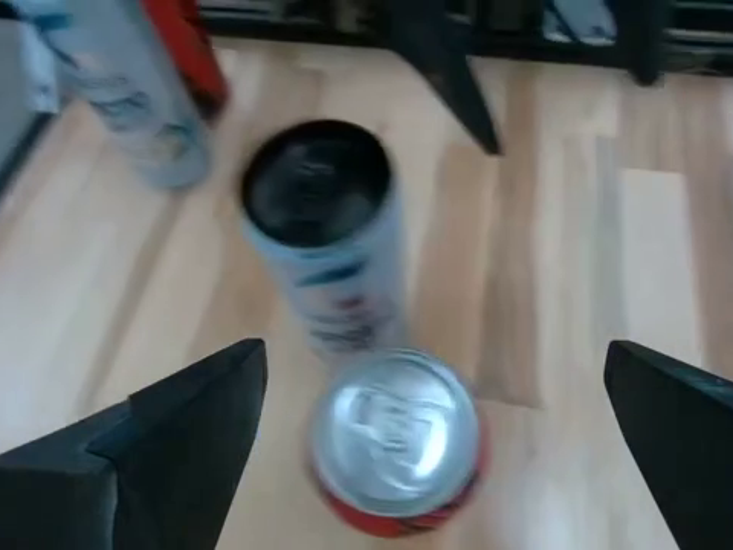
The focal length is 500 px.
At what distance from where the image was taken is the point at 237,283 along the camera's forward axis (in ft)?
1.100

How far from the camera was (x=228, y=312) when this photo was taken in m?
0.325

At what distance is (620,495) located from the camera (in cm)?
25.2

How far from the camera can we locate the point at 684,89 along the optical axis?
380mm

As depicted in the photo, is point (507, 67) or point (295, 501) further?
point (507, 67)

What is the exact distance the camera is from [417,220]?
13.60 inches

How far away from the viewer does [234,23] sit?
0.452m

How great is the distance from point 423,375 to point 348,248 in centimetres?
5.0

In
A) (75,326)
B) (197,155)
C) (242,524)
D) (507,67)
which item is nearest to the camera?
(242,524)

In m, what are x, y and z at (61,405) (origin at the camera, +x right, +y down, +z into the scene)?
(-0.183, 0.079, 0.306)

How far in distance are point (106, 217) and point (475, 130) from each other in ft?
0.981

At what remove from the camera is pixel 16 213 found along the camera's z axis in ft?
1.255

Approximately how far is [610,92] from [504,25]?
10.1 cm

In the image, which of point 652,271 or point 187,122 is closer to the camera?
point 652,271

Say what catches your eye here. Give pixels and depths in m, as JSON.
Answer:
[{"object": "silver-grey can", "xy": [319, 229], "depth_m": 0.167}, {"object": "red can", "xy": [396, 440], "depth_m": 0.161}]

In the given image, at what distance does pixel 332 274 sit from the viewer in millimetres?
172

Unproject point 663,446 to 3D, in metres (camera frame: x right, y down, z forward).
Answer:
(0.052, 0.030, 0.084)
